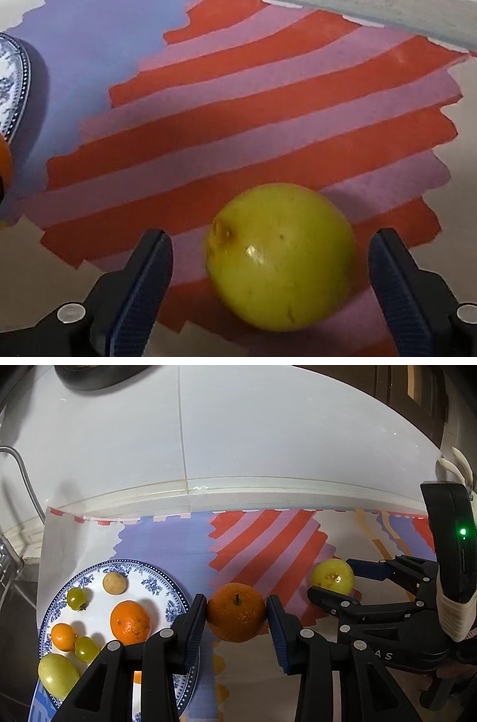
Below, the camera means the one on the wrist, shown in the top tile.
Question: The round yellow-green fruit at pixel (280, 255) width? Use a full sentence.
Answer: From the image, the width of the round yellow-green fruit at pixel (280, 255) is estimated at 45 mm.

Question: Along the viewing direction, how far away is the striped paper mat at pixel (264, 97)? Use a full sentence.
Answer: The distance from the camera to the striped paper mat at pixel (264, 97) is 205 mm.

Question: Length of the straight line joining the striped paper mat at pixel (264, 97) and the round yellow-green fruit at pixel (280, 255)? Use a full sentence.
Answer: Between the striped paper mat at pixel (264, 97) and the round yellow-green fruit at pixel (280, 255), the distance is 113 mm.

